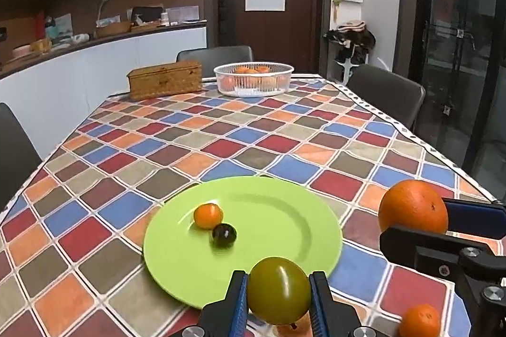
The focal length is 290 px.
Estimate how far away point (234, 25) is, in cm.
203.3
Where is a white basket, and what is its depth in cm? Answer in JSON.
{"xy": [253, 78], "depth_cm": 81.9}
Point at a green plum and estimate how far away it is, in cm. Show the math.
Position in the image: (278, 290)
Edge pixels: (246, 291), (311, 291)
Apparent size = 311 - 246 = 65 px
True size: about 2.5 cm
Distance from the camera = focal length * true size / apparent size = 290 * 2.5 / 65 = 11.2 cm
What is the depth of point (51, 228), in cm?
33.5
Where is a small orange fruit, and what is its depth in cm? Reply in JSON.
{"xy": [207, 214], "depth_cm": 32.7}
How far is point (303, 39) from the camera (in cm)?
222.0
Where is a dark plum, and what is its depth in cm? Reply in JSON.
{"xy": [223, 235], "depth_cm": 30.6}
